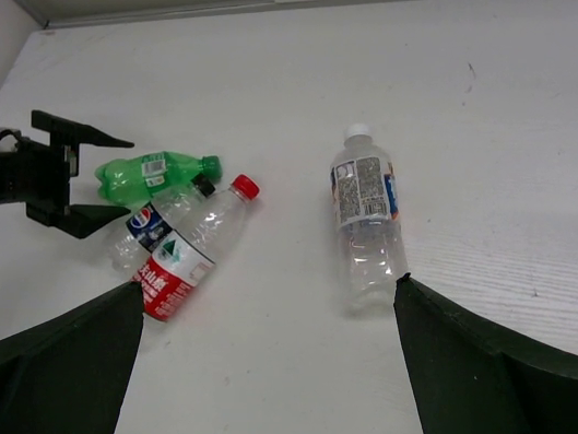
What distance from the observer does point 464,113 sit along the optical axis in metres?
0.503

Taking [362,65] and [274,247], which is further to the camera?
[362,65]

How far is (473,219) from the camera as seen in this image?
0.450 metres

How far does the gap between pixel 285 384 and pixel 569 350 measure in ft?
0.870

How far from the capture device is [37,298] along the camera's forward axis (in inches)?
22.98

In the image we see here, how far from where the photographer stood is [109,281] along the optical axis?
558 millimetres

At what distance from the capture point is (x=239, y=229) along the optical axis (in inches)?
20.51

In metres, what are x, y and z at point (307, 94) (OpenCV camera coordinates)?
(0.025, -0.163, 0.584)

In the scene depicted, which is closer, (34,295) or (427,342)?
(427,342)

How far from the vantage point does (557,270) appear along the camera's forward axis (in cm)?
40.6

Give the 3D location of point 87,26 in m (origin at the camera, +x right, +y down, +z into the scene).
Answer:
(-0.379, -0.358, 0.815)

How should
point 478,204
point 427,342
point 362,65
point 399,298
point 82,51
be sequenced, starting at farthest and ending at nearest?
point 82,51 > point 362,65 > point 478,204 > point 399,298 > point 427,342

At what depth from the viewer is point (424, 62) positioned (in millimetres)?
549

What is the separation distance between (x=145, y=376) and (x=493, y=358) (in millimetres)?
484

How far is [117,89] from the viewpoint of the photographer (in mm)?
711

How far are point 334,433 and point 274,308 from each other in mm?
140

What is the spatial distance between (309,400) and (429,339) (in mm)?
348

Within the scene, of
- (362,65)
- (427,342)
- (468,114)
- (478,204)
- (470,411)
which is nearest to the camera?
(470,411)

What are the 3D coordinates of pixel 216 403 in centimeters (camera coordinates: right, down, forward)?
(-7.7, 19.9, 45.1)

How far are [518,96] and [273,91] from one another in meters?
0.305

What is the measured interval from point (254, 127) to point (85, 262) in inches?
11.61

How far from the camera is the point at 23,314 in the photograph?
22.88 inches
